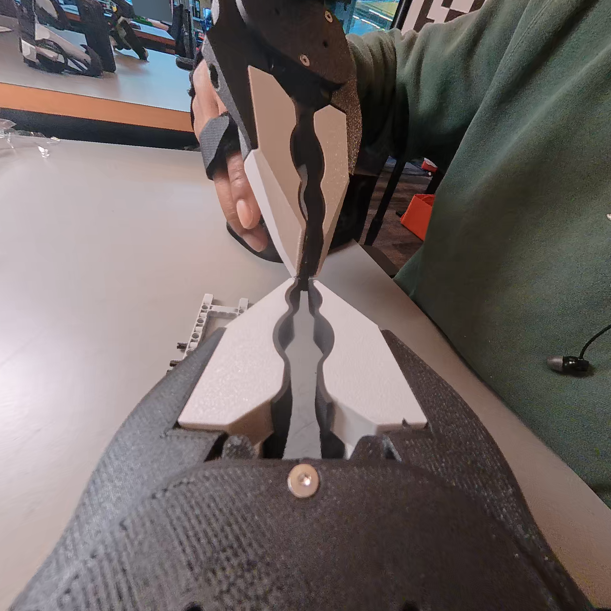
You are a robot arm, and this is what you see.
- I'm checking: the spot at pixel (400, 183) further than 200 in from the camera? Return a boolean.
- false
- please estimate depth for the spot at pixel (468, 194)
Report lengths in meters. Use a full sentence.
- From where the picture was taken, the spot at pixel (468, 194) is about 0.249 m away.
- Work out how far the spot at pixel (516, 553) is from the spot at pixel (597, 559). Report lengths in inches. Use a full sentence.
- Going straight from the spot at pixel (516, 553) to the spot at pixel (597, 559) covers 8.7 in.
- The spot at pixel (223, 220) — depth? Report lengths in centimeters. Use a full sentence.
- From the lens, the spot at pixel (223, 220) is about 35.5 cm away.
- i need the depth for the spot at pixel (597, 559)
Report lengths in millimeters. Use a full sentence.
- The camera is separated from the spot at pixel (597, 559) by 159 mm.
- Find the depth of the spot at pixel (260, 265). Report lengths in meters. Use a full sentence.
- The range from the camera to the spot at pixel (260, 265) is 0.301 m.
